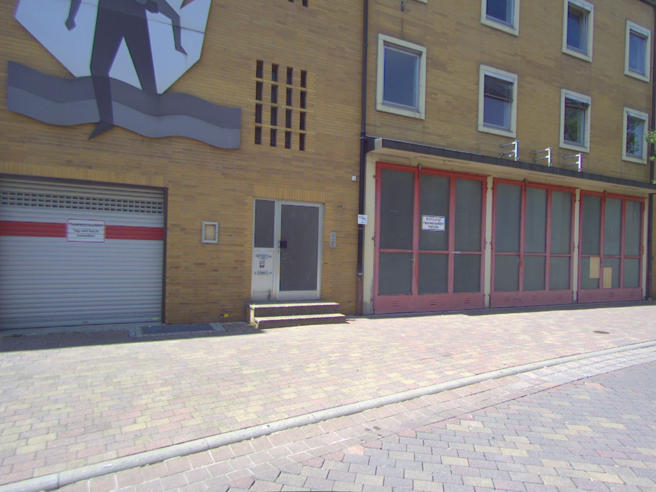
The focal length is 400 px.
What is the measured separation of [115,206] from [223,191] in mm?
1965

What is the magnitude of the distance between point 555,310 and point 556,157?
4.72m

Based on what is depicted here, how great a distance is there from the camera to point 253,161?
8.09 metres

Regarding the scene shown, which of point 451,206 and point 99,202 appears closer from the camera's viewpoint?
point 99,202

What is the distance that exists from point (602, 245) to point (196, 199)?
43.5 ft

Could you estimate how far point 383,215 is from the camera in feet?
31.5

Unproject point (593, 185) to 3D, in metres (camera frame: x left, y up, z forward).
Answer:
(-8.56, 1.85, 13.34)

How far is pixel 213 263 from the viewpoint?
778 centimetres

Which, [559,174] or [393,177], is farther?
[559,174]

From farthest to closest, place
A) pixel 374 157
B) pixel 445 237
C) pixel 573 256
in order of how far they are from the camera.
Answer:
1. pixel 573 256
2. pixel 445 237
3. pixel 374 157

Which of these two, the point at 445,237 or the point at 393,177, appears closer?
the point at 393,177

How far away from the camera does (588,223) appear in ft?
43.7

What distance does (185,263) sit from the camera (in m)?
7.53

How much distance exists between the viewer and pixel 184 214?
7509 mm

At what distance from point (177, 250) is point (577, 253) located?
12.1 m

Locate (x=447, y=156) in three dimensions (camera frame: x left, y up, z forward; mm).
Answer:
(-2901, 2089, 9987)

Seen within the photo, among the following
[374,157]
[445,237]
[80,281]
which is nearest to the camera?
[80,281]

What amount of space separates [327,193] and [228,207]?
2244mm

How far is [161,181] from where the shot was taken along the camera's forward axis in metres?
7.31

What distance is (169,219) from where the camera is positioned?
739cm

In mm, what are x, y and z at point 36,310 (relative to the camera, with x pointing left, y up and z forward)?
(4966, -1054, 6706)

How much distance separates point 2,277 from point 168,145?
11.3 feet

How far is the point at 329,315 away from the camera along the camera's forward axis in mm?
7992
